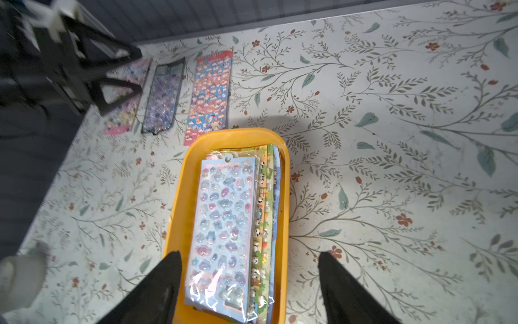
- What forward advance puts the fingertips level with the storage box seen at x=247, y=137?
Options: 3.4 in | 7.4 in | 16.0 in | 1.6 in
- 7.4 in
- My fingers vs the storage box: how far apart, left to right?
- left by 0.3 in
